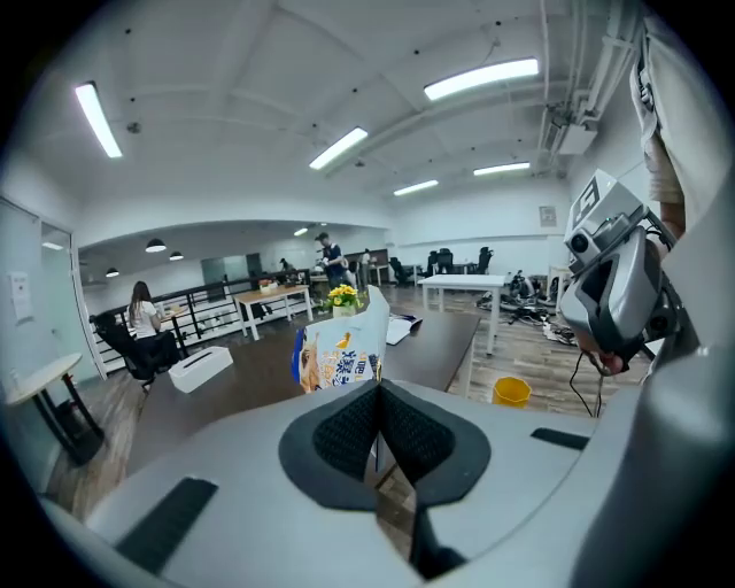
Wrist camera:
The photo places the spot at (x=358, y=252) at a depth of 6.64m.
Comparing the spot at (x=288, y=365) and the spot at (x=389, y=159), the smaller distance from the camera belongs to the spot at (x=288, y=365).
The spot at (x=383, y=209) has a depth from the camera of 6.03m.
Seen from the camera, the spot at (x=402, y=330) lies at a depth of 0.71m.
Between the spot at (x=454, y=384) and the spot at (x=240, y=379), the object deeper in the scene is the spot at (x=454, y=384).
The direct distance between the spot at (x=454, y=384) and the spot at (x=358, y=252) works out to 5.98m.
